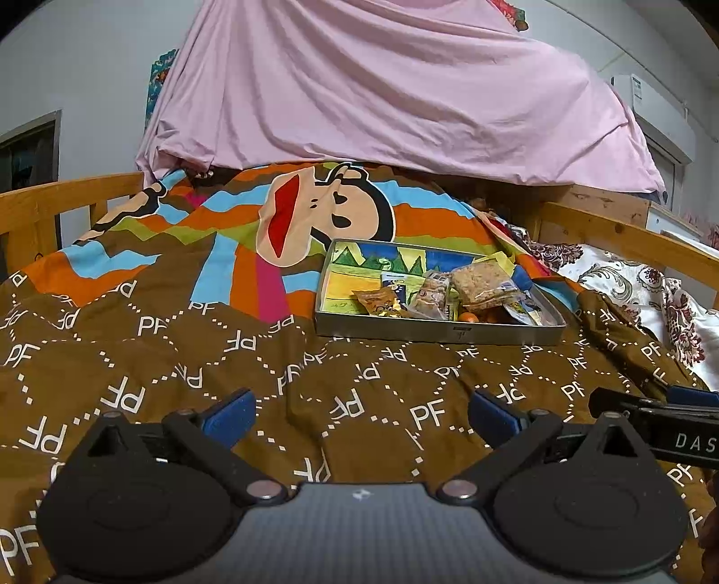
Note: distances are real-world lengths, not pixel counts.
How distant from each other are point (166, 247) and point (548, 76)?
1.009m

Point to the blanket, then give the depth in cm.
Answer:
(189, 360), 27.1 cm

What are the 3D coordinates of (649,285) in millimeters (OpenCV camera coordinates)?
(522, -49, 438)

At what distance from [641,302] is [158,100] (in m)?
1.268

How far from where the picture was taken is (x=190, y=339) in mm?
290

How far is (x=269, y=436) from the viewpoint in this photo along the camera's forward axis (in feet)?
0.666

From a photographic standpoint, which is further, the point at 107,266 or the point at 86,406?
the point at 107,266

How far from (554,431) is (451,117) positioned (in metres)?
0.859

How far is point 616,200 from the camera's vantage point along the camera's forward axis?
584mm

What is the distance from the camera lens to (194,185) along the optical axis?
2.519 ft

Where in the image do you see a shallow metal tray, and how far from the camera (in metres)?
(438, 335), 0.409 metres

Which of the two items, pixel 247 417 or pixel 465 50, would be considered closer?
pixel 247 417

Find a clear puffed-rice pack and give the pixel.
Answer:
(483, 282)

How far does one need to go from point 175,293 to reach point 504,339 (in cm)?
40.9

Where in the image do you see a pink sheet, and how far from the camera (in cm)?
(396,90), 73.4 cm

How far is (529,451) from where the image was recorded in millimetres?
70

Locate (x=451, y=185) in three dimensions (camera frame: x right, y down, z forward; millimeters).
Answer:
(243, -349, 847)

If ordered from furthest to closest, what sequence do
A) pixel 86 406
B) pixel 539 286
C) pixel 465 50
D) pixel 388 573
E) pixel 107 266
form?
1. pixel 465 50
2. pixel 539 286
3. pixel 107 266
4. pixel 86 406
5. pixel 388 573

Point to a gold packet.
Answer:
(376, 302)

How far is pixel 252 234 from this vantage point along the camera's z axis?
52.7cm

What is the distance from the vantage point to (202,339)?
296mm

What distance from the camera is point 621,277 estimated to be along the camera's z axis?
1.636 feet
